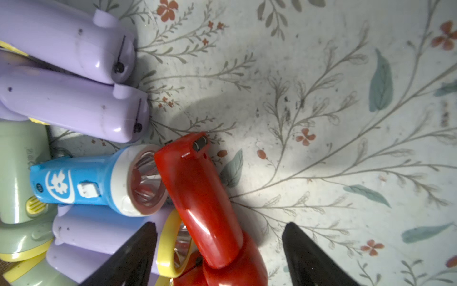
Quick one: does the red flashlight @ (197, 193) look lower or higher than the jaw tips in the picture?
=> The red flashlight @ (197, 193) is higher in the picture.
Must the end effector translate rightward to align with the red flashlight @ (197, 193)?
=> No
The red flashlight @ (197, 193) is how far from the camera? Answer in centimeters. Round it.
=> The camera sees the red flashlight @ (197, 193) at a depth of 10 cm.
